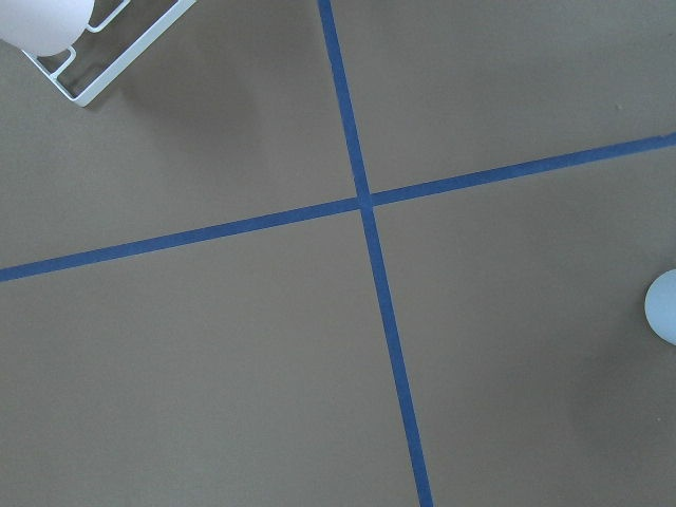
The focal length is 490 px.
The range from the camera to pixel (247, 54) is 38.8 centimetres.
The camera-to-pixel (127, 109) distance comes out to 39.1 centimetres.
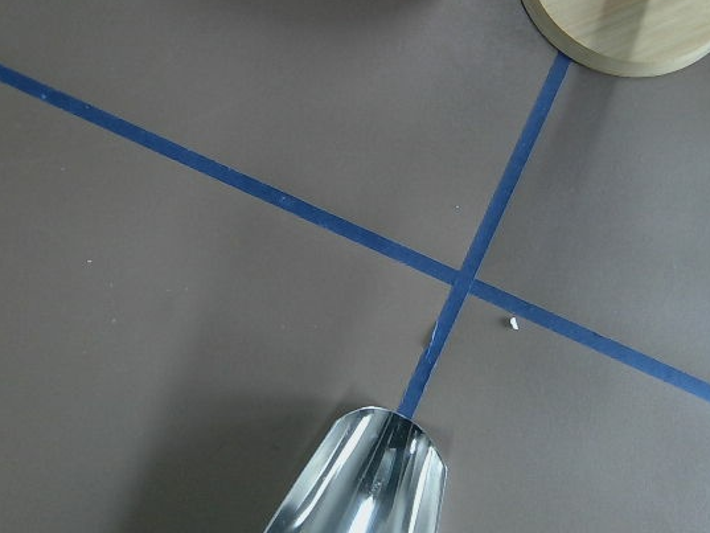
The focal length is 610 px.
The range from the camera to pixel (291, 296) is 37.5 centimetres.
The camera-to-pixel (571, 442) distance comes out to 36.4 centimetres.
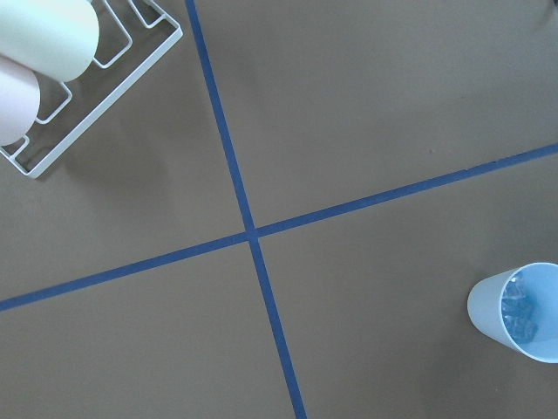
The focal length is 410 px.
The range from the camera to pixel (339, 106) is 43.8 centimetres.
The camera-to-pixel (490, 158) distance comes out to 42.6 centimetres.
